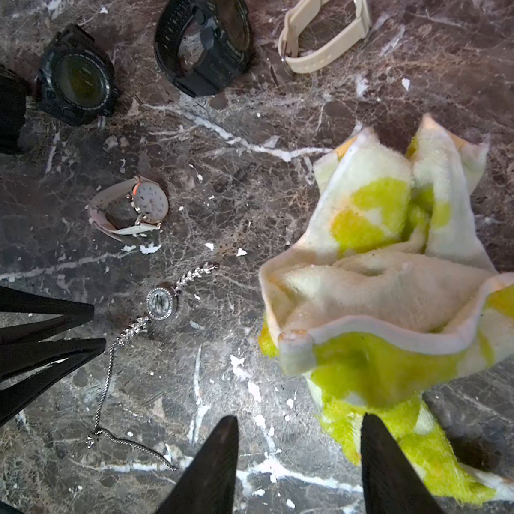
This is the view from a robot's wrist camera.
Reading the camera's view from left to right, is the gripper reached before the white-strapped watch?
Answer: no
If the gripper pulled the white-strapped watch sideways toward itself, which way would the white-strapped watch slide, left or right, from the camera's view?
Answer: right
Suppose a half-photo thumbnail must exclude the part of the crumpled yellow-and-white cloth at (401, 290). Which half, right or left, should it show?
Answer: left
